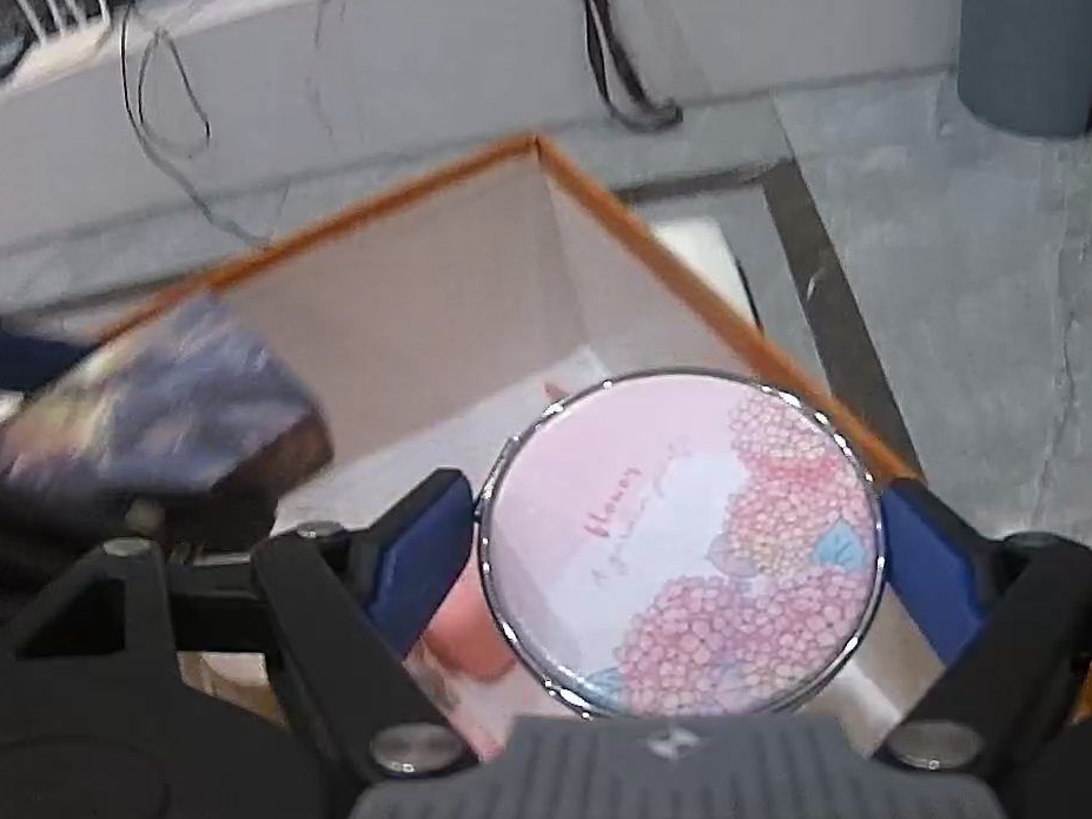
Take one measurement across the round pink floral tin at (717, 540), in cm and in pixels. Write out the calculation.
True size ≈ 5.9 cm
Edge pixels: (477, 548), (884, 536)
Apparent size = √((884 - 477)² + (548 - 536)²) = 407 px
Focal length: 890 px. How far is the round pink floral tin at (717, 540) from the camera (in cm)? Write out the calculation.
Depth = focal length × true size / apparent size = 890 × 5.9 / 407 = 12.9 cm
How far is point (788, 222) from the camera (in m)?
1.125
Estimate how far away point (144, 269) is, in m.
1.233
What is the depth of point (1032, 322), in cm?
93.9
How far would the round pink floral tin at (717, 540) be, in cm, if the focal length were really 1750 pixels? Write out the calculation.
Depth = focal length × true size / apparent size = 1750 × 5.9 / 407 = 25.4 cm
